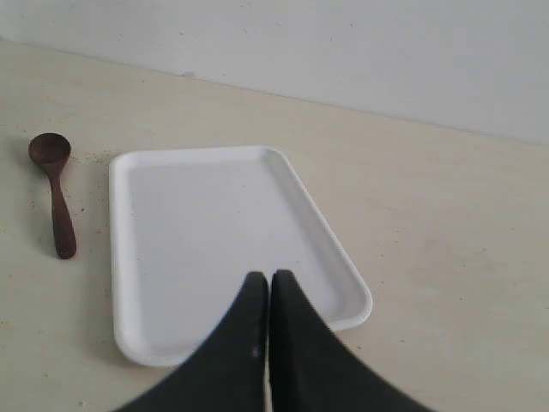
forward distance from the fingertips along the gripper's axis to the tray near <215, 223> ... 0.27m
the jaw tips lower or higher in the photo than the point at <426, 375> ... higher
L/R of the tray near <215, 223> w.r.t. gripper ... left
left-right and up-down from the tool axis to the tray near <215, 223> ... left: 0.05m, down: 0.10m
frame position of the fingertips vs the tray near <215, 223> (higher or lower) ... lower
